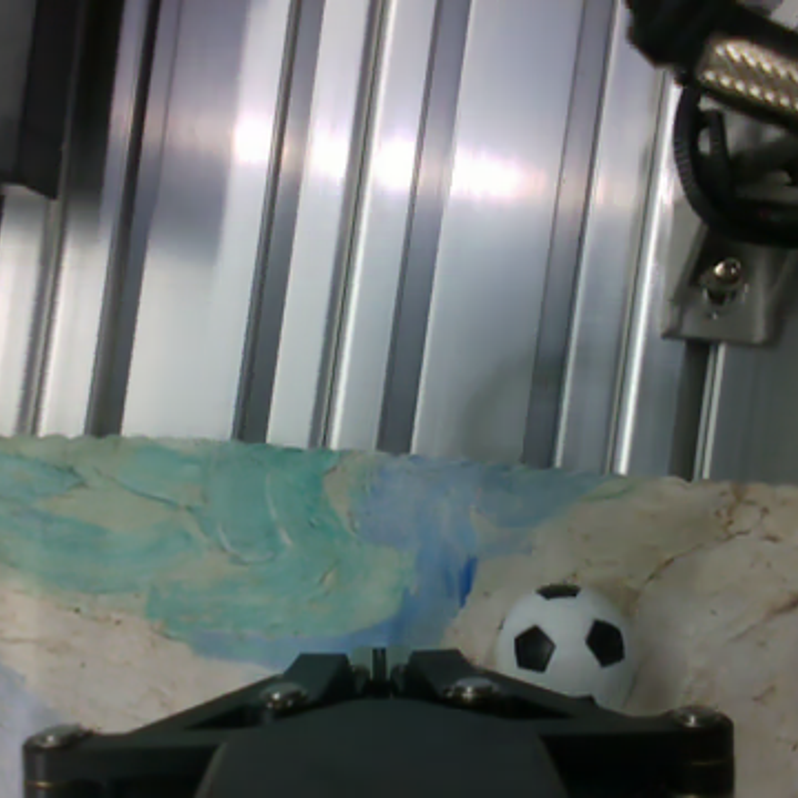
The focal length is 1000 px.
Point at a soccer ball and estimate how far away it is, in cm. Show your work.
Position in the image: (564, 635)
Endpoints: (506, 618), (633, 660)
Size in the image = √((633 - 506)² + (660 - 618)²) = 134 px
True size ≈ 3.1 cm
Depth = focal length · true size / size in the image = 1000 · 3.1 / 134 = 23.1 cm
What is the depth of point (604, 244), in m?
0.272
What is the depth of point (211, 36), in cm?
27.4
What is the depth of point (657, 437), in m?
0.271
